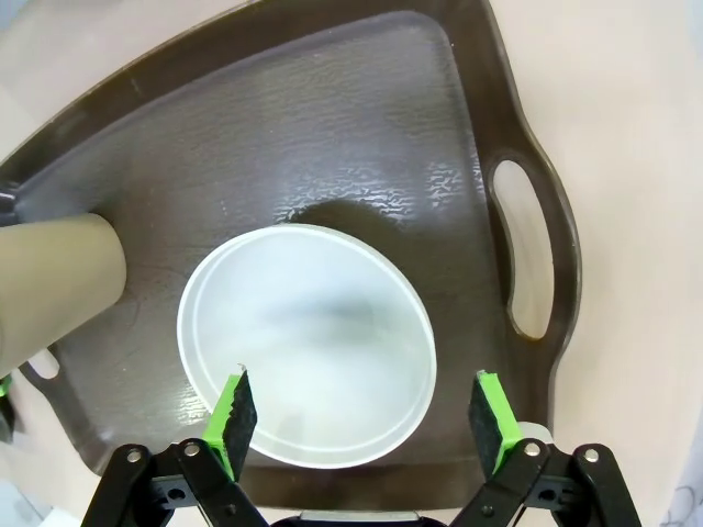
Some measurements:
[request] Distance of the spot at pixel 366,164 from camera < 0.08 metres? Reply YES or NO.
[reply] NO
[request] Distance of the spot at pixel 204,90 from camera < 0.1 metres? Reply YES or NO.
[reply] NO
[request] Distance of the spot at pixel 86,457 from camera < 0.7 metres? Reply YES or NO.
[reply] YES
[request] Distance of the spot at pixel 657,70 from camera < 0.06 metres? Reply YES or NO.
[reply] NO
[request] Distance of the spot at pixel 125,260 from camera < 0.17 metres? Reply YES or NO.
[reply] NO
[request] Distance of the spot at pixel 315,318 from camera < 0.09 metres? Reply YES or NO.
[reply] NO
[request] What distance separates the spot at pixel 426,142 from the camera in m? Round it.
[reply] 0.18
